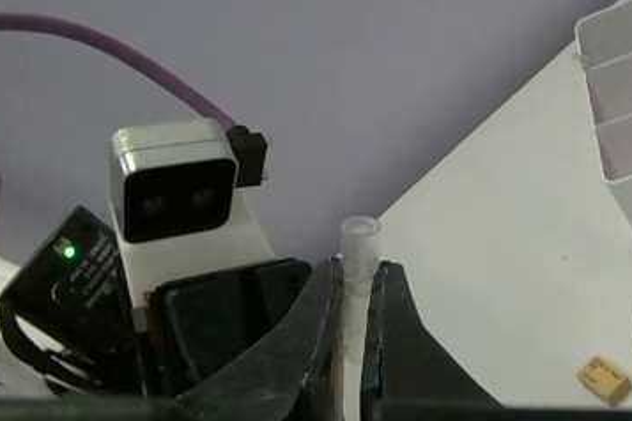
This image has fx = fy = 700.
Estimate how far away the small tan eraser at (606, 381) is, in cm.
47.1
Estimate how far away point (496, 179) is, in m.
0.743
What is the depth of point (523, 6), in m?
0.874
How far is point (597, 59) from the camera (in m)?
0.592
